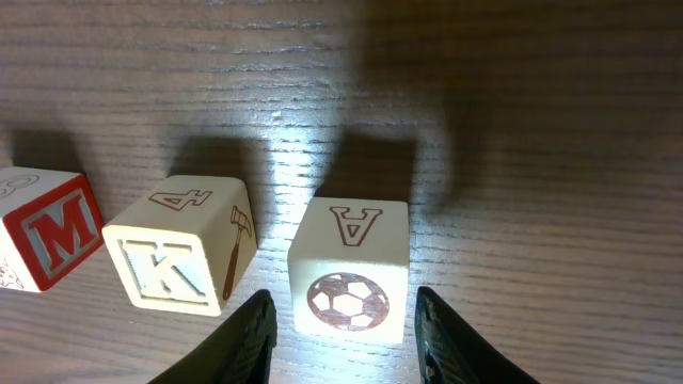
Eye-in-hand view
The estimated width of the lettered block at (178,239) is 4.3 cm.
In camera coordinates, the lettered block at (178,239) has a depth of 9.0 cm.
